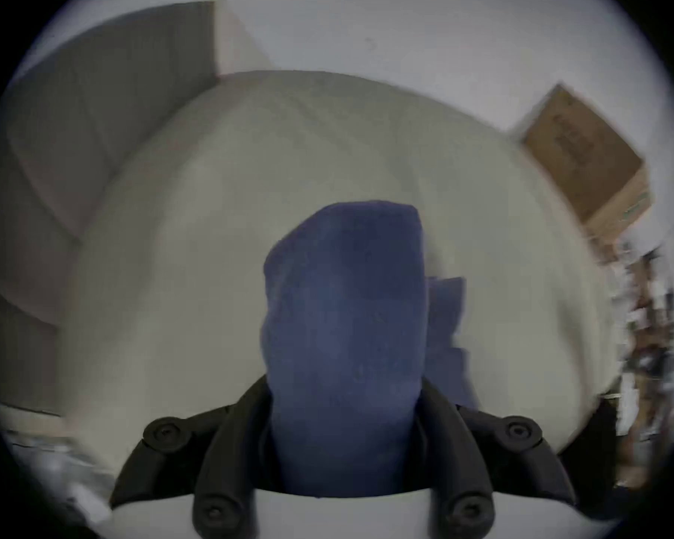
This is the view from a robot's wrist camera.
1. How far away from the viewer does pixel [395, 176] sit (centimetres)? Roughly is fine.
About 30 cm
2. How far is pixel [225, 327] away from pixel [174, 349] (centimetres)? Roughly is fine.
About 6 cm
3. What's the depth of pixel [174, 349] in this frame (centimetres)? Roughly is fine.
About 16 cm
4. What's the distance to pixel [225, 327] from the camera position (centimetres)? Roughly is fine.
About 18 cm
5. Report the depth value at pixel [386, 134]. Give it in centimetres. Roughly is fine.
About 37 cm
6. Can you tell how far pixel [505, 157] is from the camera (centimetres)? Roughly is fine.
About 48 cm
